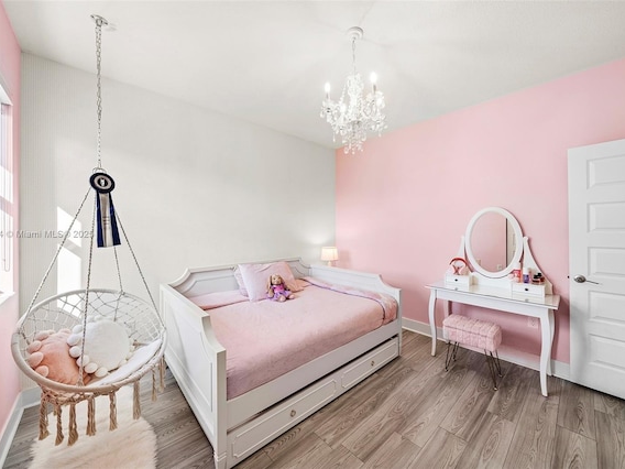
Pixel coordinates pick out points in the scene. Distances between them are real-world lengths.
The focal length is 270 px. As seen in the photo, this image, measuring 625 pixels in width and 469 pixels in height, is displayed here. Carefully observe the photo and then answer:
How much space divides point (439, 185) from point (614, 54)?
159 cm

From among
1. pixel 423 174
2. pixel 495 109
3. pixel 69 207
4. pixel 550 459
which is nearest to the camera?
pixel 550 459

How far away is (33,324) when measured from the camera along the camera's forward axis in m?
2.02

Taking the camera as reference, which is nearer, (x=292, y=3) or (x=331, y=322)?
(x=292, y=3)

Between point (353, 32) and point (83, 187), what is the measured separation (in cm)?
250

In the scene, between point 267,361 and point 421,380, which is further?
point 421,380

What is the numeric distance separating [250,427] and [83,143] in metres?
2.60

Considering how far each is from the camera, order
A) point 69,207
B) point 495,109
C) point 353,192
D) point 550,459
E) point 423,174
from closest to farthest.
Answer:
point 550,459 → point 69,207 → point 495,109 → point 423,174 → point 353,192

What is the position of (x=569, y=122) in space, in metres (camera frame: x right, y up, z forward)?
(2.27, 0.99, 2.42)

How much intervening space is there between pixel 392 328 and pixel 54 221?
315cm

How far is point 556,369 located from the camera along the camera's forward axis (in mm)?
2471

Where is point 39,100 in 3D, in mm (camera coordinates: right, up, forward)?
(-2180, 1064, 2045)

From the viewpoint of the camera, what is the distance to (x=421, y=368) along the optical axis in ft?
8.47

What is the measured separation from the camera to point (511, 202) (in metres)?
2.74

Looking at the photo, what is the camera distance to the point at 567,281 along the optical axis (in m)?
2.43

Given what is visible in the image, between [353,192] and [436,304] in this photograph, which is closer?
[436,304]

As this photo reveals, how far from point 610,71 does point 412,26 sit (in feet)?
5.88

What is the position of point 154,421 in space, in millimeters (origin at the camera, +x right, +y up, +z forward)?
(-1105, -1302, 1818)

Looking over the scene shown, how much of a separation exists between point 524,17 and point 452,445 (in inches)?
109

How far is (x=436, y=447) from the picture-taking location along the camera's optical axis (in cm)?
168

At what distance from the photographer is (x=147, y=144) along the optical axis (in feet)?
8.41

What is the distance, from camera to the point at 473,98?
110 inches

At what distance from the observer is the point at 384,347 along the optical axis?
2577 mm
